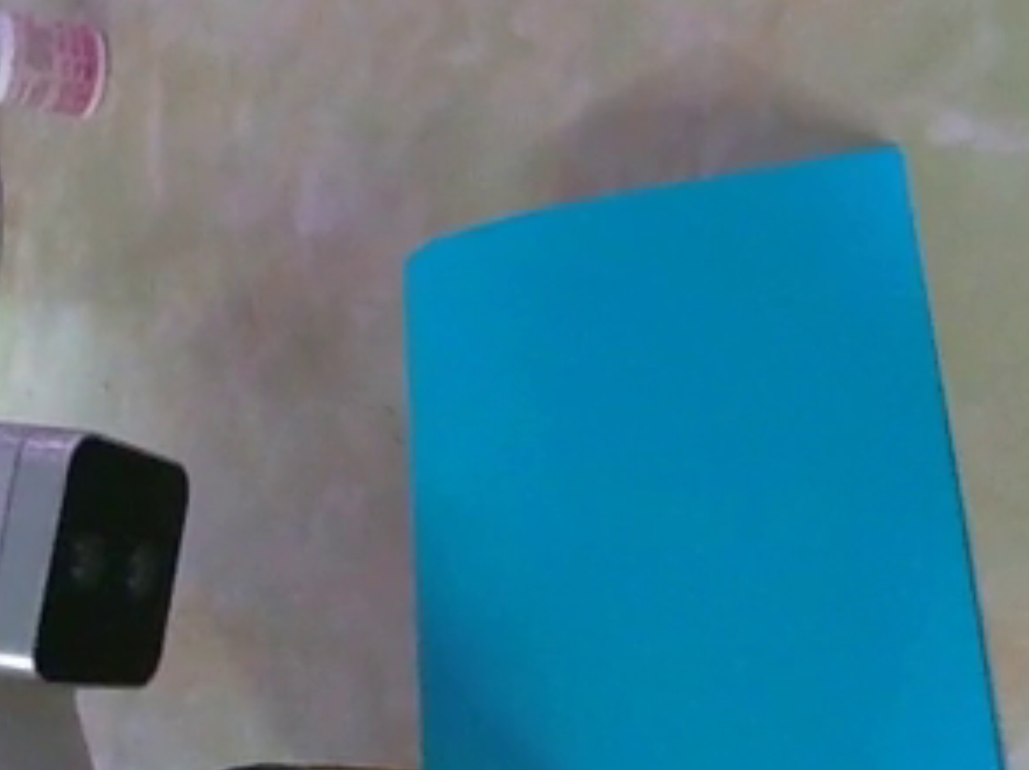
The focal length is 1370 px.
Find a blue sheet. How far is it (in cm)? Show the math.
Pixel: (701, 652)
Edge pixels: (423, 734), (993, 711)
Apparent span = sqrt((993 - 423)**2 + (734 - 711)**2) = 570 px
Physical span ~ 8.8 cm
Depth = focal length * physical span / apparent span = 1370 * 8.8 / 570 = 21.2 cm
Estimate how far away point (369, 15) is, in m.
0.32
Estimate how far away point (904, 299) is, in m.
0.20
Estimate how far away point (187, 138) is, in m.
0.39
